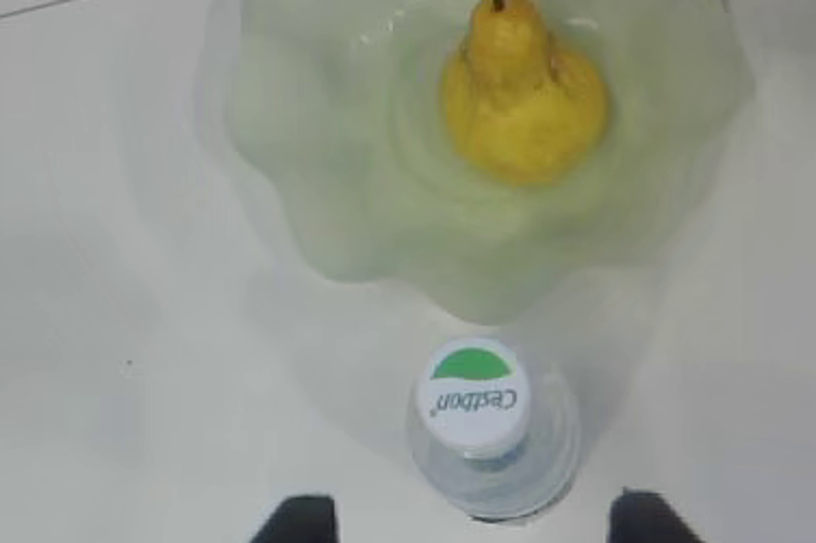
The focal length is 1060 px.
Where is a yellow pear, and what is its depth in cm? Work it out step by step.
Position in the image: (521, 98)
Edges: (462, 44), (579, 161)
Size in pixels = √((579 − 462)² + (161 − 44)²) = 165 px
Actual size ≈ 7.1 cm
Distance from the camera = focal length × actual size / size in pixels = 1060 × 7.1 / 165 = 45.6 cm
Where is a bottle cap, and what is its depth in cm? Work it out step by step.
Position in the image: (474, 385)
Edges: (473, 339), (473, 457)
Size in pixels = 457 − 339 = 118 px
Actual size ≈ 3.2 cm
Distance from the camera = focal length × actual size / size in pixels = 1060 × 3.2 / 118 = 28.7 cm
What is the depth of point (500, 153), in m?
0.443
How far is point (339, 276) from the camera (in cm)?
43.7
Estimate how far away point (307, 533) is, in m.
0.106
